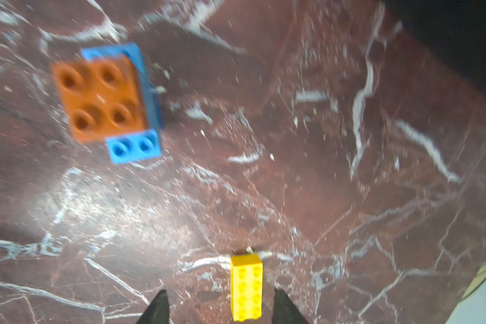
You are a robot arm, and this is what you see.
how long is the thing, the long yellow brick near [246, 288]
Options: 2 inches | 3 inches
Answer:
3 inches
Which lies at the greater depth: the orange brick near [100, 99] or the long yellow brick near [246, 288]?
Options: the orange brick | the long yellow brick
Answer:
the long yellow brick
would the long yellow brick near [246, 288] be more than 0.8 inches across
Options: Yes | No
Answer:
Yes
